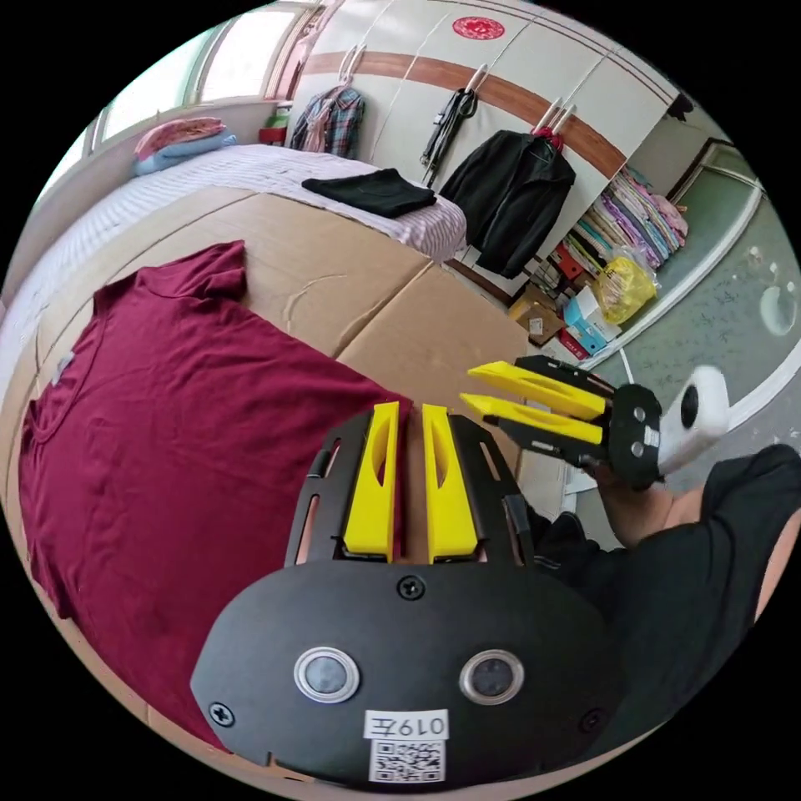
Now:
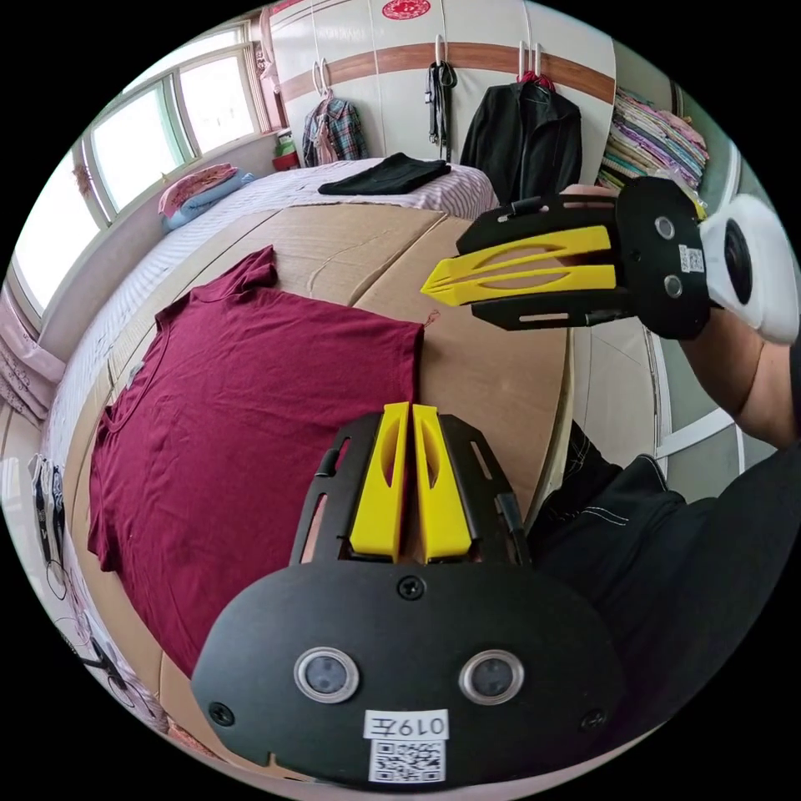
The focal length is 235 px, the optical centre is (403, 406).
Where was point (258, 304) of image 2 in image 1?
[221, 321]
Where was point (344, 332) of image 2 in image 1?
[330, 393]
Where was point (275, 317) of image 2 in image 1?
[244, 347]
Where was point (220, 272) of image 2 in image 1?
[177, 255]
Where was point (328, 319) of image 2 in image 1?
[310, 369]
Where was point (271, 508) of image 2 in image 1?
hidden
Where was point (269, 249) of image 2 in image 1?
[241, 246]
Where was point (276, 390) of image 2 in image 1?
[252, 451]
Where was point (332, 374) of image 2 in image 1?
[319, 442]
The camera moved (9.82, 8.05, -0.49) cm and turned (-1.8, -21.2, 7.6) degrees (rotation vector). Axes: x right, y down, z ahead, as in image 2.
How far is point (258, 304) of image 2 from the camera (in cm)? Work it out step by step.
Same point in image 1: (221, 321)
Lens distortion: too large to triangulate
Depth ≈ 36.4 cm
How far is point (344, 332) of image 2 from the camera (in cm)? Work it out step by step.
Same point in image 1: (330, 393)
Lens distortion: small
Corrected for the turn = (330, 393) rotated by (1.8, 21.2, -7.6) degrees = (417, 390)
Parallax in x = 417 − 344 = 73 px
Pixels from centre = 417 − 403 = 14 px
Depth = (focal length × move right − pixels from centre × move ahead) ÷ parallax = (235 × 9.82 − 14 × (-0.49)) ÷ 73 = (2307.7 − (-6.86)) ÷ 73 = 2314.56 ÷ 73 = 31.7 cm
